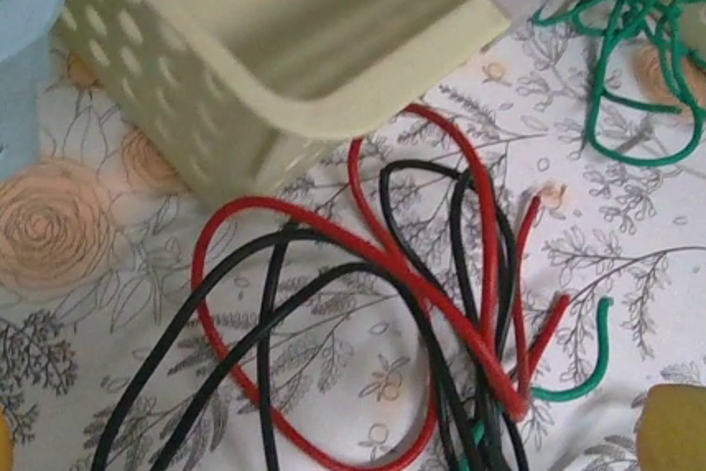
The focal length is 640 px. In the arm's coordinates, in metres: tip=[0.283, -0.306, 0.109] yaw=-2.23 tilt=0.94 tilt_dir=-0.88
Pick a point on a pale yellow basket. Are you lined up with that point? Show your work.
Pale yellow basket: at (272, 109)
Spot straight below the gripper: (223, 462)
Error right in the picture ≈ -0.008 m (measured parallel to the ground, though from here the point appears right of the landing spot)
Error up in the picture ≈ 0.054 m
Picture right, in the arm's axes = (cos(yaw), sin(yaw)) = (cos(-2.23), sin(-2.23)) = (-0.612, -0.790)
Picture up, in the arm's axes = (-sin(yaw), cos(yaw)) = (0.790, -0.612)
Move = error right × picture right + error up × picture up = -0.008 × (-0.612, -0.790) + 0.054 × (0.790, -0.612) = (0.048, -0.027) m
Goal = tip + move = (0.283, -0.306) + (0.048, -0.027) = (0.331, -0.333) m
Length of the move = √(0.048² + (-0.027)²) = 0.055 m
Lined up (within 0.02 m)? 0.055 ≥ 0.02, so no
